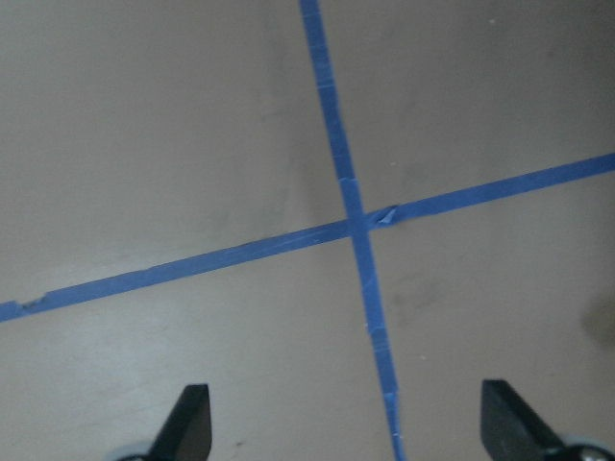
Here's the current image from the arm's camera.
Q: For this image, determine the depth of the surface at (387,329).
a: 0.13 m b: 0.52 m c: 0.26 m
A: c
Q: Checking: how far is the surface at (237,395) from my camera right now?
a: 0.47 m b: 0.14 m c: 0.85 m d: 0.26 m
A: d
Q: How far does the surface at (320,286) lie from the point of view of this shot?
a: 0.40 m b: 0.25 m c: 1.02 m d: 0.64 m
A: b
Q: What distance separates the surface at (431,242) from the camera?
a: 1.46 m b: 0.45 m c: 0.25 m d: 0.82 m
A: c
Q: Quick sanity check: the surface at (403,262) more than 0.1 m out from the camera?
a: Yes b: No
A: a
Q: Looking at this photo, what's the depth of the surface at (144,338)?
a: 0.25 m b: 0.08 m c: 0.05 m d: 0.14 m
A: a
